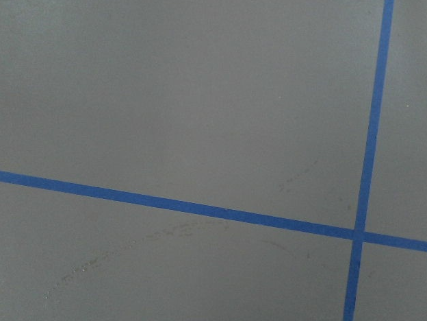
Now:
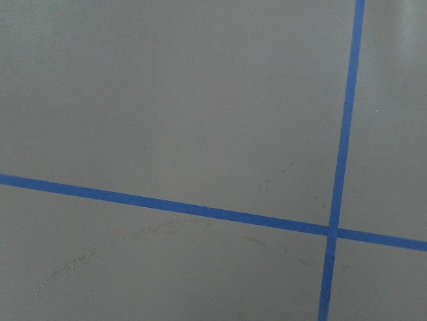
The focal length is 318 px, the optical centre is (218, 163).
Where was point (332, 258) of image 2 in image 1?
[358, 263]
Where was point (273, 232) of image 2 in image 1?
[295, 236]
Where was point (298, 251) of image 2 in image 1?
[321, 255]
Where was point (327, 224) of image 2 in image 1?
[352, 227]
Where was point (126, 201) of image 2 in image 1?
[139, 201]
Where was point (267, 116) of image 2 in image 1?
[289, 111]
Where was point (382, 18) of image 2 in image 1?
[414, 6]
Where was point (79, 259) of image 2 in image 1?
[91, 262]
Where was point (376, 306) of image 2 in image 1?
[404, 314]
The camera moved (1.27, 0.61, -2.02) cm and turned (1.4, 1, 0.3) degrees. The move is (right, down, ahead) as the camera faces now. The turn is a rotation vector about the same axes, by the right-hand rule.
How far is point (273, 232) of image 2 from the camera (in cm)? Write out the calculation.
Same point in image 1: (295, 236)
Lens distortion: small
Without the rotation = (295, 236) rotated by (-1.4, -1, -0.3) degrees = (290, 244)
Shift in x = 290 − 273 = 17 px
Pixels from centre = 290 − 218 = 72 px
Depth = (focal length × move right − pixels from centre × move ahead) ÷ shift = (318 × 1.27 − 72 × (-2.02)) ÷ 17 = (403.86 − (-145.44)) ÷ 17 = 549.3 ÷ 17 = 32.3 cm
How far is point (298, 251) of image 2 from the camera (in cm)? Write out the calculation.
Same point in image 1: (321, 255)
Lens distortion: small
Without the rotation = (321, 255) rotated by (-1.4, -1, -0.3) degrees = (316, 262)
Shift in x = 316 − 298 = 18 px
Pixels from centre = 316 − 218 = 98 px
Depth = (focal length × move right − pixels from centre × move ahead) ÷ shift = (318 × 1.27 − 98 × (-2.02)) ÷ 18 = (403.86 − (-197.96)) ÷ 18 = 601.82 ÷ 18 = 33.4 cm
